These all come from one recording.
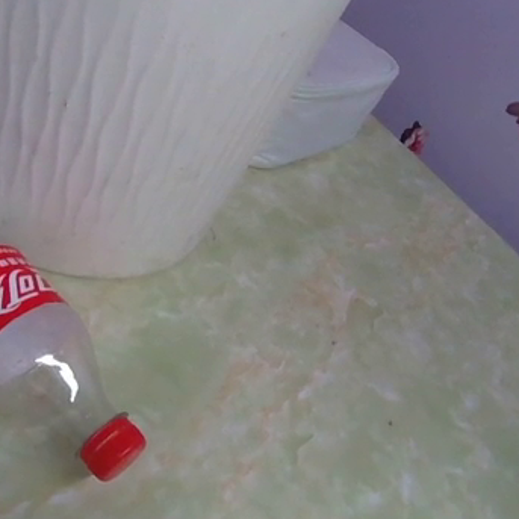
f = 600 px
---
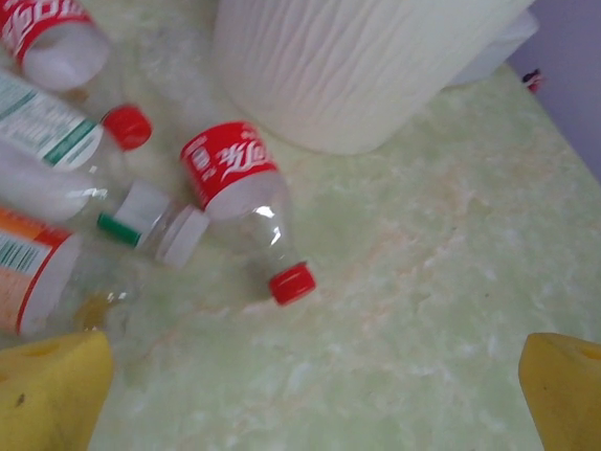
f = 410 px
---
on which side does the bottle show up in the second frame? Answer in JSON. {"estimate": "left"}
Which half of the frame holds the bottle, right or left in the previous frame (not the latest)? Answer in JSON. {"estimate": "left"}
